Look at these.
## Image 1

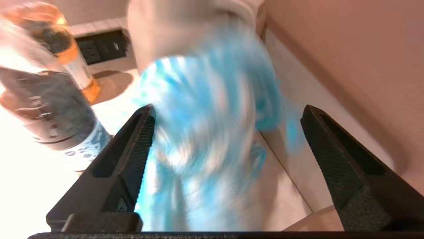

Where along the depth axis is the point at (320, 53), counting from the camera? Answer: 8 in.
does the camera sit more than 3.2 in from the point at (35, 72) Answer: Yep.
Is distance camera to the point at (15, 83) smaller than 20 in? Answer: Yep.
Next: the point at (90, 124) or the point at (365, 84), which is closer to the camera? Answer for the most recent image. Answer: The point at (365, 84).
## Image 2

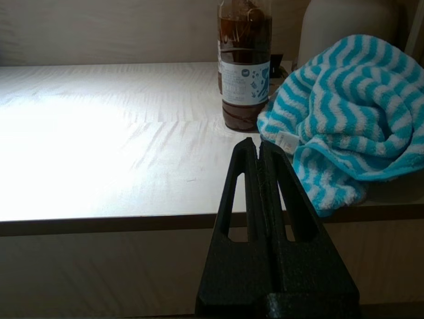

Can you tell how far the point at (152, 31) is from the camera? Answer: 28 in.
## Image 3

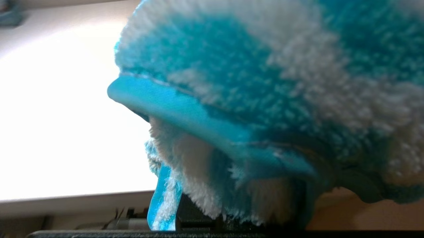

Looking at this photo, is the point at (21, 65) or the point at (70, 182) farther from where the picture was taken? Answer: The point at (21, 65).
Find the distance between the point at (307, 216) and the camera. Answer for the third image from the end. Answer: 11 in.
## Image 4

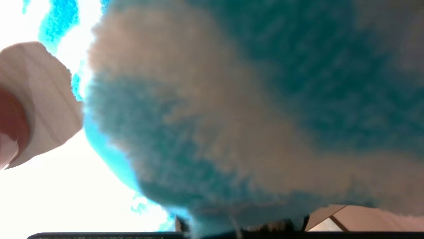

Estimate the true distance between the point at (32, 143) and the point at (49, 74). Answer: 2 in.
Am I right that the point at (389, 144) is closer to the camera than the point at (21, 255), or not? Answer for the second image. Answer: Yep.
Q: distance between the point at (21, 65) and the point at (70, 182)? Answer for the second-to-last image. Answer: 14 in.
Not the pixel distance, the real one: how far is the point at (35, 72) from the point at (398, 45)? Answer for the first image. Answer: 11 in.
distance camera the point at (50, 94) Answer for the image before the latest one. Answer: 18 in.
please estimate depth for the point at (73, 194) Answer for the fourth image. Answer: 6 in.
